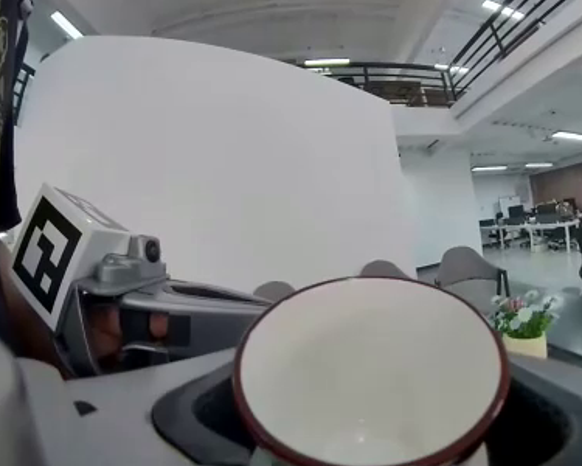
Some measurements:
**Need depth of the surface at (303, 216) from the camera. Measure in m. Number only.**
1.60

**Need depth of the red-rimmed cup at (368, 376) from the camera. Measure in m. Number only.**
0.07

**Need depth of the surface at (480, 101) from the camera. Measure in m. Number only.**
2.26

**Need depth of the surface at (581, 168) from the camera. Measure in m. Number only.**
2.82

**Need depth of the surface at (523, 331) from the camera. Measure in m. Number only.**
0.35

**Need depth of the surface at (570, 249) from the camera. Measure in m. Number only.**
2.81

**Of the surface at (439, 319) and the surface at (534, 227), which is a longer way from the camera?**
surface at (534, 227)

